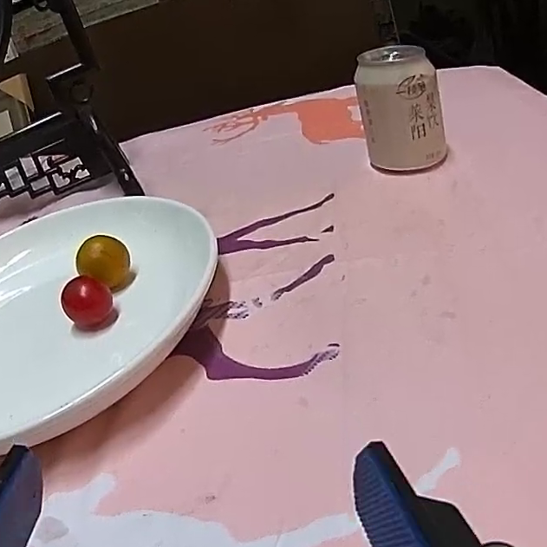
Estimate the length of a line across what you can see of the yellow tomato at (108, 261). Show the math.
Actual size ≈ 4.1 cm
Edges: (80, 246), (134, 276)
Size in pixels = √((134 - 80)² + (276 - 246)²) = 62 px
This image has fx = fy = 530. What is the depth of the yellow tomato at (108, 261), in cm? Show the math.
Distance = focal length × actual size / size in pixels = 530 × 4.1 / 62 = 35.0 cm
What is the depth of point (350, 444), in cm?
20.9
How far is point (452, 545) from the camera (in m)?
0.078
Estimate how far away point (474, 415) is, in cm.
19.6
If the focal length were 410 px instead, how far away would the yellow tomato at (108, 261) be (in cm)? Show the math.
Distance = focal length × actual size / size in pixels = 410 × 4.1 / 62 = 27.1 cm
